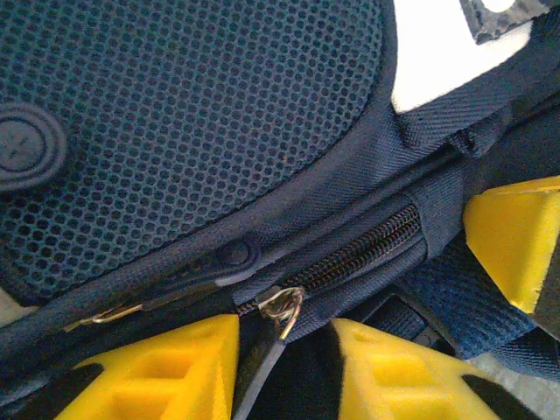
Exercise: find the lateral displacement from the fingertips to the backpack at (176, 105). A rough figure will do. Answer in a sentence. It comes to 21 mm left.
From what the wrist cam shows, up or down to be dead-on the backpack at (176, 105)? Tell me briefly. Should be up.
